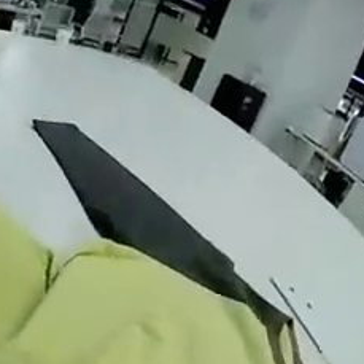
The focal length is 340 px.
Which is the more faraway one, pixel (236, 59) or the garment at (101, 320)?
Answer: pixel (236, 59)
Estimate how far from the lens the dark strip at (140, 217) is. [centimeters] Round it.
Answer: about 40 centimeters
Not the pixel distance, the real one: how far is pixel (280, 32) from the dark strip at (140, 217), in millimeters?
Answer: about 2701 millimeters
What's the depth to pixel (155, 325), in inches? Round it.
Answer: about 10 inches
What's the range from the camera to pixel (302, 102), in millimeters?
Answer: about 2785 millimeters
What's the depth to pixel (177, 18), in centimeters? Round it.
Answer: about 561 centimeters
